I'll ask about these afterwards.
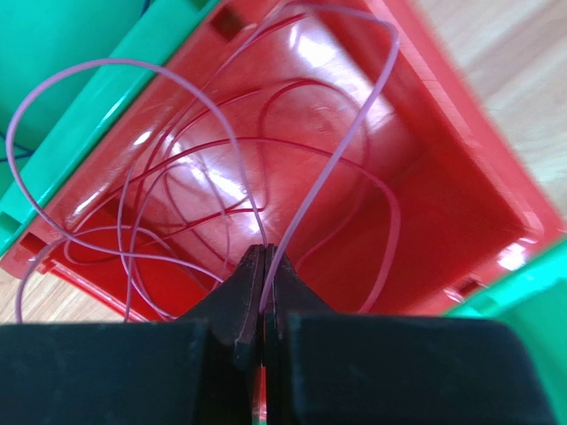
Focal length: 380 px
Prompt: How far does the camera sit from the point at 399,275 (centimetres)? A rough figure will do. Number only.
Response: 15

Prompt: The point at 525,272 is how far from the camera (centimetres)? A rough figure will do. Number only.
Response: 13

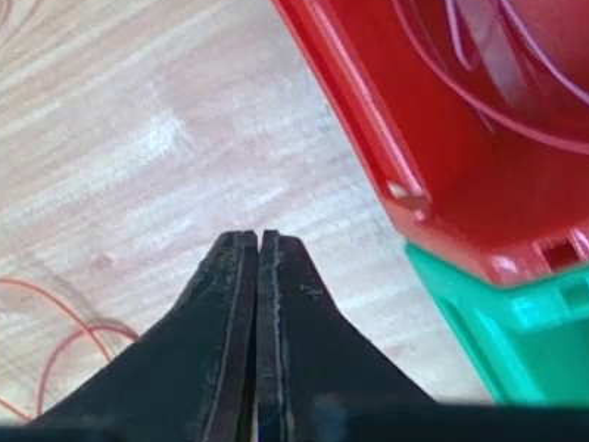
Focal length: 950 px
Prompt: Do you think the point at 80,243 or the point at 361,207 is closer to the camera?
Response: point at 361,207

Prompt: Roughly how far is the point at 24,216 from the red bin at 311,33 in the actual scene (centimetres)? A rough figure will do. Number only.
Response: 17

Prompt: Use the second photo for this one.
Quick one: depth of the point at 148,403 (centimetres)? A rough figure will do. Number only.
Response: 8

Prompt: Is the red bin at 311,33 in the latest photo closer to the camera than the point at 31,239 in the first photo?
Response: no

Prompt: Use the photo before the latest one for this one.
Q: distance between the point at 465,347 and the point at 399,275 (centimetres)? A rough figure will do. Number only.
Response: 12

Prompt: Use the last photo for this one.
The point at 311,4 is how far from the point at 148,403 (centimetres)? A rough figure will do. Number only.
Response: 18

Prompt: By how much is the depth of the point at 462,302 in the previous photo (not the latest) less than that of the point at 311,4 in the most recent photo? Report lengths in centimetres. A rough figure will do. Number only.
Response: 11

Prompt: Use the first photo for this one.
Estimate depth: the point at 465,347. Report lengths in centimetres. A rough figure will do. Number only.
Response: 3

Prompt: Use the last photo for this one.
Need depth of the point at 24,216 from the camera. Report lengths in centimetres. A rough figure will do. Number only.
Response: 37

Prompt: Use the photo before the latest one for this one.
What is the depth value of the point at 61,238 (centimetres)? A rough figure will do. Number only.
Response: 12

